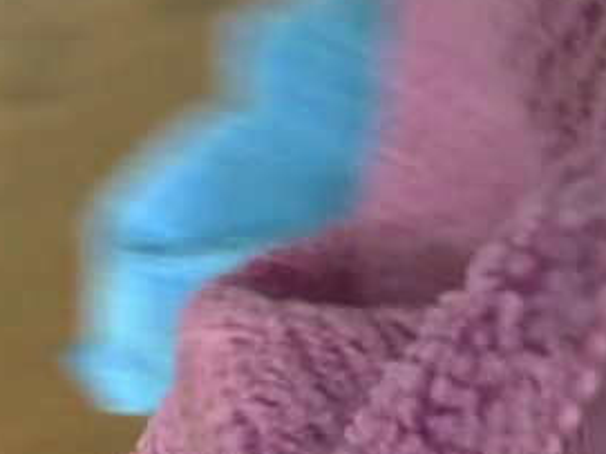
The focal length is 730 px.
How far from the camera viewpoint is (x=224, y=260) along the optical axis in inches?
7.42

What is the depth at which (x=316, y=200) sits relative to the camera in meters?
0.179

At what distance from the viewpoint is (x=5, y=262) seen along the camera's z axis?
1.004 ft

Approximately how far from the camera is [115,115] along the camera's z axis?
1.080 feet

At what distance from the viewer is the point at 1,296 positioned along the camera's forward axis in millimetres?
299

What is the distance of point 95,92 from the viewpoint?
339 mm

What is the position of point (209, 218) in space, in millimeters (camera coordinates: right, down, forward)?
(-25, -2, 190)

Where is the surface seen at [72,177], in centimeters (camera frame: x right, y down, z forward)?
(-10.3, -2.2, 31.8)

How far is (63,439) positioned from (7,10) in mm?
240

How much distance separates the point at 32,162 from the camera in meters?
0.329

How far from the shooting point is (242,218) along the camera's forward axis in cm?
18.7

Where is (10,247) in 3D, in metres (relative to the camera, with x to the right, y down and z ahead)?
(-0.129, 0.009, 0.309)

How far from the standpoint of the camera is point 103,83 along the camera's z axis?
340 millimetres
